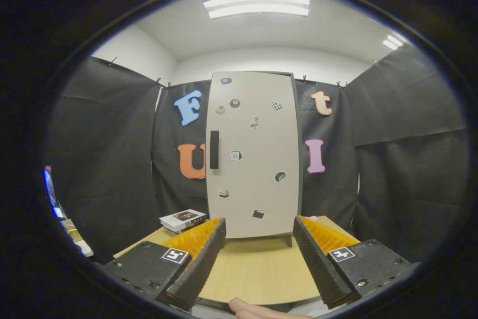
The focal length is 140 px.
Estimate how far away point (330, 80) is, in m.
1.144
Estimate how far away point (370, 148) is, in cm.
87.9
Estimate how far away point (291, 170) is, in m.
0.528
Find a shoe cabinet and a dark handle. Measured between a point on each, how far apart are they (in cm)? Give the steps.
Shoe cabinet: pixel (253, 154), depth: about 50.9 cm
Dark handle: pixel (214, 149), depth: about 48.6 cm
Gap across the image: about 13.6 cm
Depth gap = 50.9 - 48.6 = 2.3 cm
Distance = sqrt(gap across the image^2 + depth gap^2) = sqrt(13.6^2 + 2.3^2) = 13.8 cm
